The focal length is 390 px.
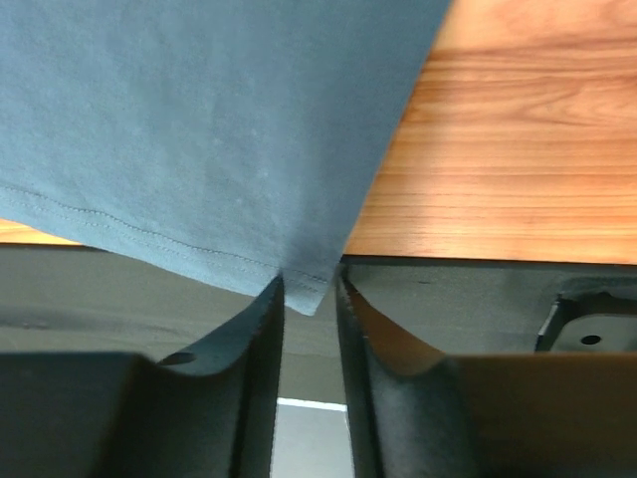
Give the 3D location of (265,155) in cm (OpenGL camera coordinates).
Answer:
(-1.4, 2.4, -11.3)

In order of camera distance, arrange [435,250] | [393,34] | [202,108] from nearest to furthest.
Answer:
[393,34], [202,108], [435,250]

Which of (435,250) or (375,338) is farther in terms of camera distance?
(435,250)

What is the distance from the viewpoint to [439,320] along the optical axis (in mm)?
154

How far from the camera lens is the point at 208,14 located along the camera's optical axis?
88 millimetres

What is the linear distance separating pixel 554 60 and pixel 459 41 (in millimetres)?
21

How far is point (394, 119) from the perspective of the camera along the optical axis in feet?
0.32

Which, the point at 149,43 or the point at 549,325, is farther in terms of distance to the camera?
the point at 549,325

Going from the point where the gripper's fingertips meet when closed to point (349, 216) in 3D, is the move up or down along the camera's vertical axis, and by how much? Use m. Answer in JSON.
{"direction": "up", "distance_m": 0.027}

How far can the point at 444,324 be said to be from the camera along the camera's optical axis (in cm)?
15.5

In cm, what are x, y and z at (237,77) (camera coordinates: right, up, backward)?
(-1.9, 4.1, -9.8)

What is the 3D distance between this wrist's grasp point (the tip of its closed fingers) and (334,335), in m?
0.04

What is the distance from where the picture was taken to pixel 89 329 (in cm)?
20.8

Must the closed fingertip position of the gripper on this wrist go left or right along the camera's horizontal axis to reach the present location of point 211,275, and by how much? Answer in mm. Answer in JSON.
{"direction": "left", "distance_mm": 40}

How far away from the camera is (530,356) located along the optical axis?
0.03 m

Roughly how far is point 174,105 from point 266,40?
0.109 ft

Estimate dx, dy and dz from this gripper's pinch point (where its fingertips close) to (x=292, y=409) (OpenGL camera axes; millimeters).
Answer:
(-13, -86, -89)

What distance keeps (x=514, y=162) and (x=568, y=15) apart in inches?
1.39

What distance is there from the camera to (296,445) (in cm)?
27.5

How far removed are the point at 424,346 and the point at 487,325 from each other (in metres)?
0.08

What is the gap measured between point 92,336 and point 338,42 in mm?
206

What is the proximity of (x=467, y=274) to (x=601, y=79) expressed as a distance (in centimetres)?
6.9

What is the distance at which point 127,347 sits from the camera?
21.3 centimetres

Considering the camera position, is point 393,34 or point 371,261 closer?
point 393,34

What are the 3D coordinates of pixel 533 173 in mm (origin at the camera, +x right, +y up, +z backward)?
(59, 17, -103)

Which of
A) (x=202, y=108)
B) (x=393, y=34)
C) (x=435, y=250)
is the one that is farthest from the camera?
(x=435, y=250)

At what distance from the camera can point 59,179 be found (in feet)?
0.44
